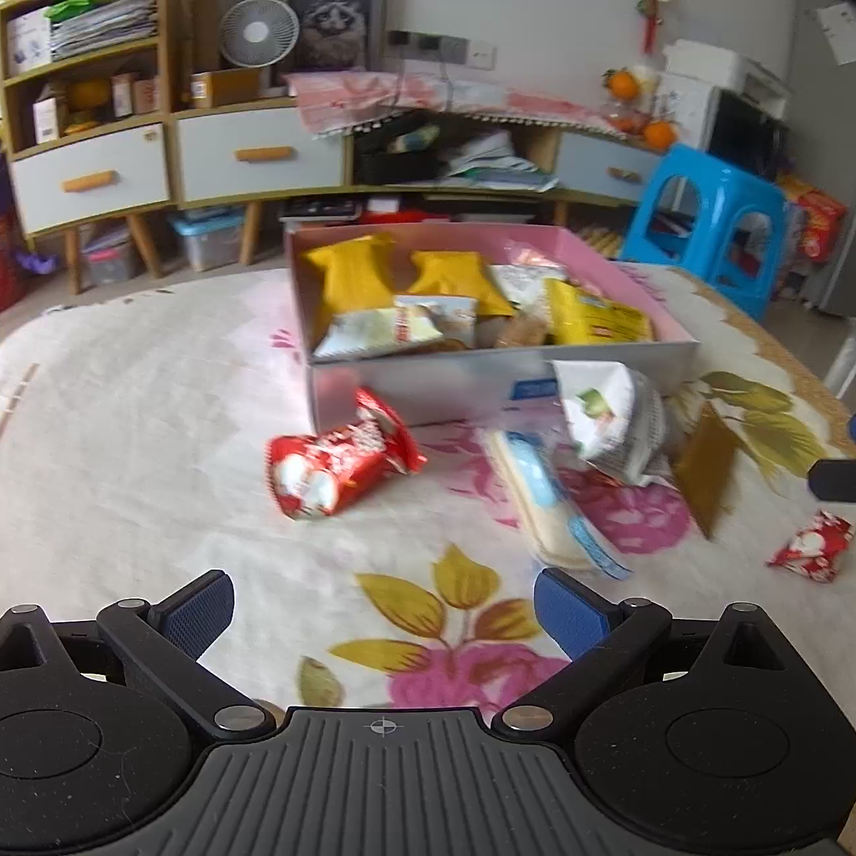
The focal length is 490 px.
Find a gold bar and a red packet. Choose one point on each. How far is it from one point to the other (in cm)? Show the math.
Gold bar: at (708, 471), depth ≈ 23.8 cm
Red packet: at (338, 461), depth ≈ 22.6 cm
Offset in the image plane ≈ 20.7 cm
Depth offset = 23.8 − 22.6 = 1.2 cm
Total distance = √(offset in the image plane² + depth offset²) = √(20.7² + 1.2²) = 20.7 cm
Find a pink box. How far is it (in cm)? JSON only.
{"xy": [614, 274], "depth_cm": 34.8}
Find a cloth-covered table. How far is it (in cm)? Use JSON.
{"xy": [121, 421], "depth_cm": 26.6}
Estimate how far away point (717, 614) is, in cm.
18.9
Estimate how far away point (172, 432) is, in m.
0.263
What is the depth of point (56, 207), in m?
0.816
